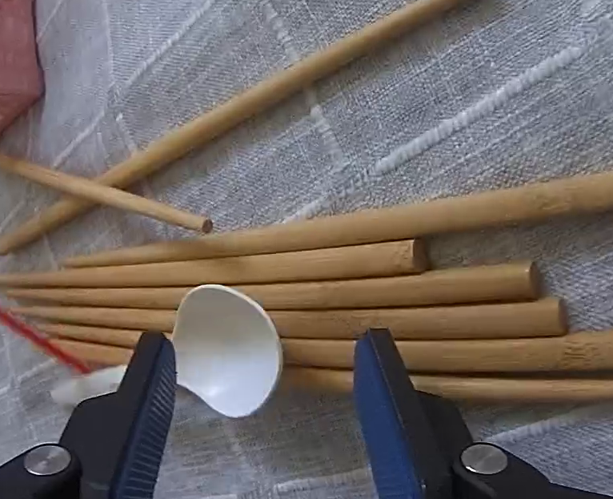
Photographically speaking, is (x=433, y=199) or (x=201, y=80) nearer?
(x=433, y=199)

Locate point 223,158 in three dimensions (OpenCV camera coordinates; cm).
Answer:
(-1.9, -2.1, 12.9)

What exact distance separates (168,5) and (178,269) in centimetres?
7.1

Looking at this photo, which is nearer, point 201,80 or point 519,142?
point 519,142

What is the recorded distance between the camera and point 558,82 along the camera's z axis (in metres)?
0.082

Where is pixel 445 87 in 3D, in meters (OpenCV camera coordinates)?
(0.025, -0.028, 0.094)

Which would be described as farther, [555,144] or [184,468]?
[184,468]

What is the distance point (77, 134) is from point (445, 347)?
131 mm

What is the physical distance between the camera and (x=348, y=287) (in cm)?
11.8

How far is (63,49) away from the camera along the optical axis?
16.9 centimetres

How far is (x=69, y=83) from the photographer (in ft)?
0.553

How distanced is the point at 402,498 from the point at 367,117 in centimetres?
6.8

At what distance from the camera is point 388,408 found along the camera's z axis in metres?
0.092

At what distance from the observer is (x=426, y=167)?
0.099 m

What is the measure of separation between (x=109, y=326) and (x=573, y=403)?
0.459 ft

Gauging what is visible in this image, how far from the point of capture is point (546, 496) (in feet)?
0.232

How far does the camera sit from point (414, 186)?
4.00 inches

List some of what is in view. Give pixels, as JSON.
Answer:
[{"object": "white spoon", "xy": [228, 352]}]
